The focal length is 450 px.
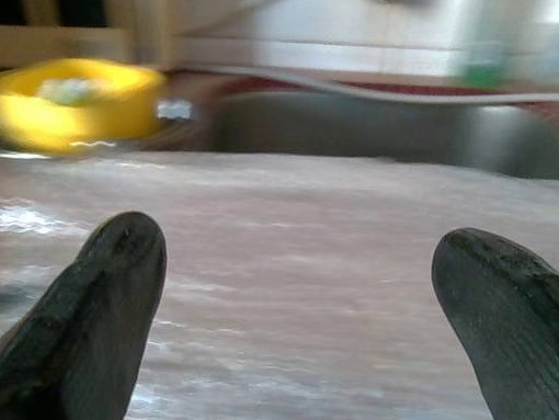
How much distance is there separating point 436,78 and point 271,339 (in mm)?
591

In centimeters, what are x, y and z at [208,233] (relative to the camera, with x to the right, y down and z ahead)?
(-3.5, 1.2, 22.1)

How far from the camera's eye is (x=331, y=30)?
2.104 feet

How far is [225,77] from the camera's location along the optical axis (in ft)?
1.94

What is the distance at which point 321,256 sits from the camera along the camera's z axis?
212 mm

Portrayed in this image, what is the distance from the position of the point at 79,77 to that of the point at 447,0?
1.656 ft

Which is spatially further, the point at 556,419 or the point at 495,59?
the point at 495,59

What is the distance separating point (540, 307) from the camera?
0.226 feet

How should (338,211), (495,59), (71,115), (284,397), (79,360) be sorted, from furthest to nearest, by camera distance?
(495,59) → (71,115) → (338,211) → (284,397) → (79,360)

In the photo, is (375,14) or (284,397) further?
(375,14)

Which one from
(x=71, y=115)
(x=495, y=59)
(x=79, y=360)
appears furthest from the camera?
(x=495, y=59)

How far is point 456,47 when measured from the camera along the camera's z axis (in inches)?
25.63

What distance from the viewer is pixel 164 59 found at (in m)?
0.51

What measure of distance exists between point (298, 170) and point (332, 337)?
0.13 m

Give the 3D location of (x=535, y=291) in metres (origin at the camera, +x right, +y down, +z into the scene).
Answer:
(0.042, 0.013, 0.072)

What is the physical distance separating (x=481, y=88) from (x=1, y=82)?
1.871 ft

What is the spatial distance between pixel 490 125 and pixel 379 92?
0.15 m

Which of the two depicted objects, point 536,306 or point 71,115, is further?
point 71,115

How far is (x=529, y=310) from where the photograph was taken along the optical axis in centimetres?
7.0

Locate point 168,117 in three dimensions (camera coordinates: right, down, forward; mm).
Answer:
(-88, -73, 352)

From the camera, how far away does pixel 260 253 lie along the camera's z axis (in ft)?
0.69

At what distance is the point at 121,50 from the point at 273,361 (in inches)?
17.37

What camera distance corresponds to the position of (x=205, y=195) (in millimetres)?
248
